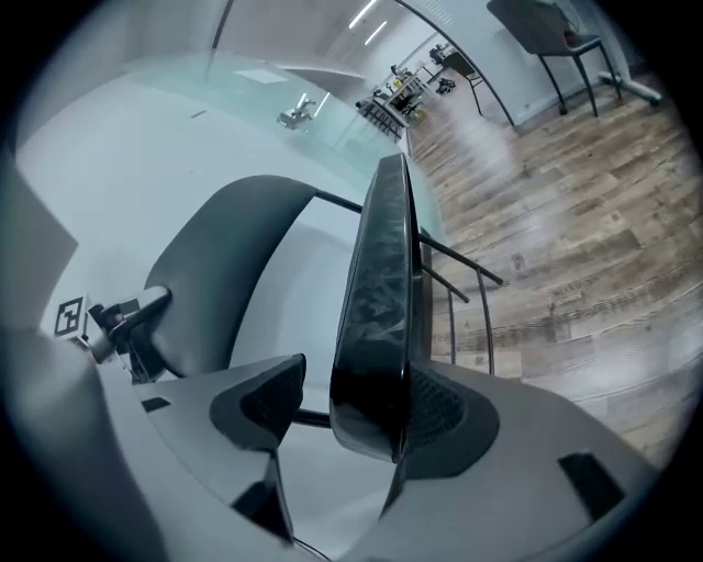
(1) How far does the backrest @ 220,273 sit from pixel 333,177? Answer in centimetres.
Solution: about 66.7 cm
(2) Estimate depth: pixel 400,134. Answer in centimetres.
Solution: about 269.1 cm
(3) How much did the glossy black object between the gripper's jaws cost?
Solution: I can't tell its price from the photo.
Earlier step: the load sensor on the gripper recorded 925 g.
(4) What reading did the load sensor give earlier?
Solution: The load sensor recorded 925 g.
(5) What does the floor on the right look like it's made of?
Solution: Wood or wood-look planks.
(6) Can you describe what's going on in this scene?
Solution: A grey gripper with dark pads is around a glossy black, slab-like object, seen through a fisheye lens. Behind it are a chair and a large white surface with a glassy edge. Further back, the room opens onto a cluttered area with ceiling lights.
